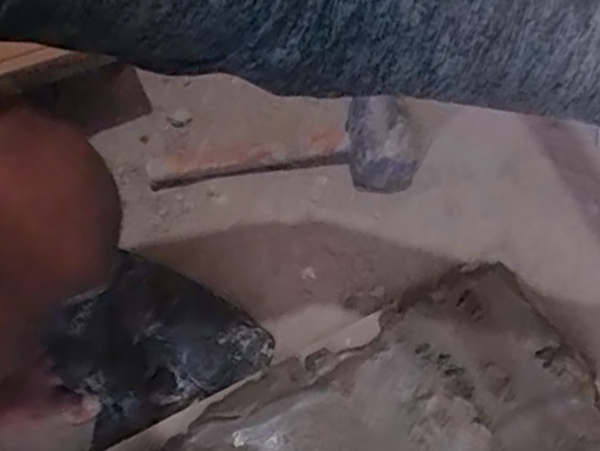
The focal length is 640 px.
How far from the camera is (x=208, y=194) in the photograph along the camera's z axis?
72.4 cm

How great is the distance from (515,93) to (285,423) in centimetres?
37.5

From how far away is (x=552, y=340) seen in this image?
59.7 centimetres

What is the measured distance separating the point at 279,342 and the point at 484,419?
0.203 metres

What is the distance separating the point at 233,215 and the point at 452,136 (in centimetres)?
26.8

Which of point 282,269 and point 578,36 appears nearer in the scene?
point 578,36

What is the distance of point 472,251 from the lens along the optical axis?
66.3cm

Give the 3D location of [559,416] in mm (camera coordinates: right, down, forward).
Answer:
(231, 169, 568)

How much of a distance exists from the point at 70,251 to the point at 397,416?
0.377m

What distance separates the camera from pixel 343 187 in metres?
0.719

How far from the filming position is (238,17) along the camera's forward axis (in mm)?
282

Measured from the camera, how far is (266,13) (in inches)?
11.20

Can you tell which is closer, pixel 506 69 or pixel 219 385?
pixel 506 69

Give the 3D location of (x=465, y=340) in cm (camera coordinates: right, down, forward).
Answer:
(15.6, 10.9, 60.3)

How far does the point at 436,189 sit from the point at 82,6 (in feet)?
1.725

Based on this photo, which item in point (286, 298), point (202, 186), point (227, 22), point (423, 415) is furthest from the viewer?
point (202, 186)

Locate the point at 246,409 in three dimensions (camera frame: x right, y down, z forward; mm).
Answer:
(-48, 167, 578)

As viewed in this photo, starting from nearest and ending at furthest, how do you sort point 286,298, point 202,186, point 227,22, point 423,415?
1. point 227,22
2. point 423,415
3. point 286,298
4. point 202,186

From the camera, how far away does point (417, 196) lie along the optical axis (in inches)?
28.36

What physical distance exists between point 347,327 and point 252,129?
26.2 cm

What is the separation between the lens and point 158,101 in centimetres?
81.4

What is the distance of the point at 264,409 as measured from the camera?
579 millimetres

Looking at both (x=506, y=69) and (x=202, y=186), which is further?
(x=202, y=186)
